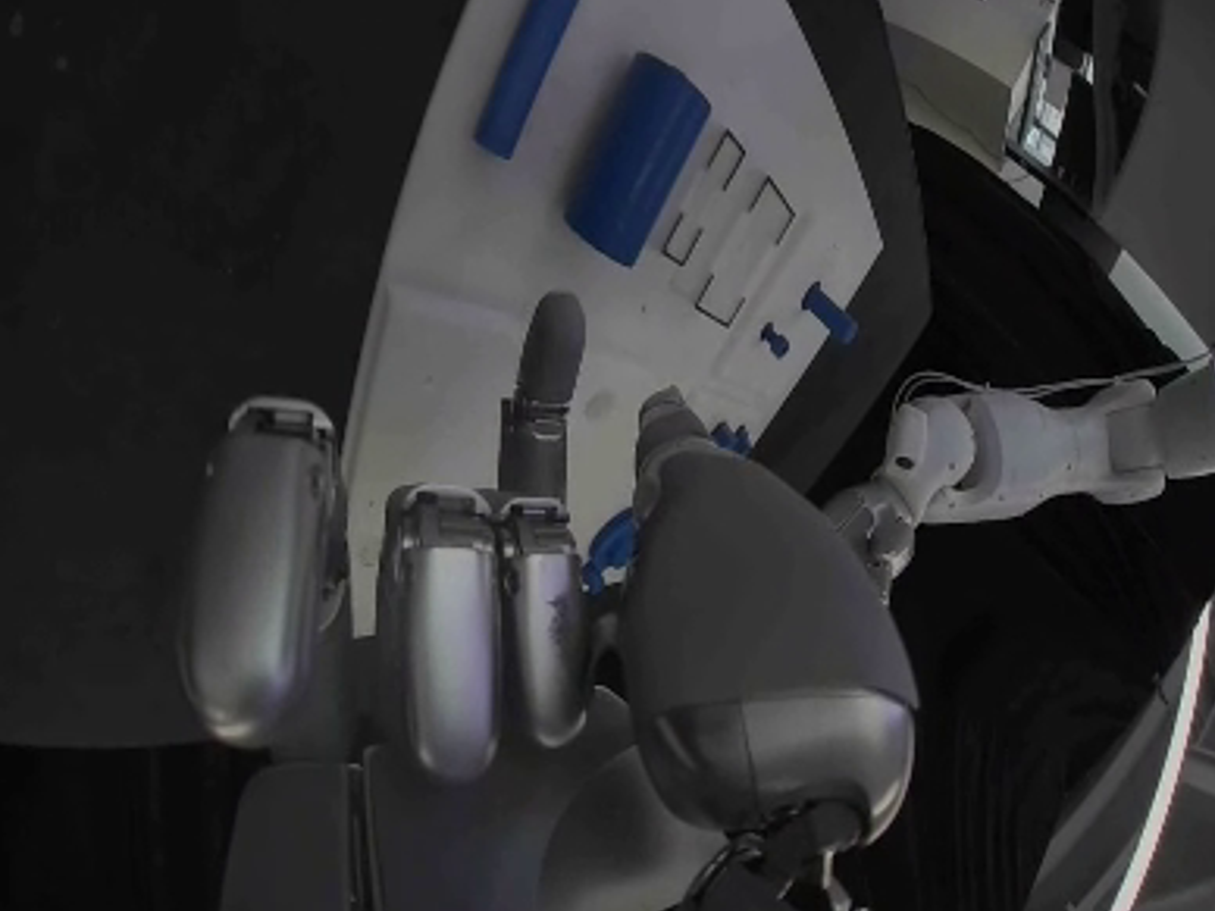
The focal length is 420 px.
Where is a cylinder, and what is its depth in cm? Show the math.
Position in the image: (640, 161)
Edge pixels: (593, 243), (678, 72)
Span in the image = sqrt((678 - 593)**2 + (243 - 72)**2) = 191 px
True span ~ 5.8 cm
Depth = focal length * true span / span in the image = 420 * 5.8 / 191 = 12.8 cm
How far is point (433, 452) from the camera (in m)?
0.19
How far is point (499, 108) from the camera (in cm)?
11.5
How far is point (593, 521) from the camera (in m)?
0.33
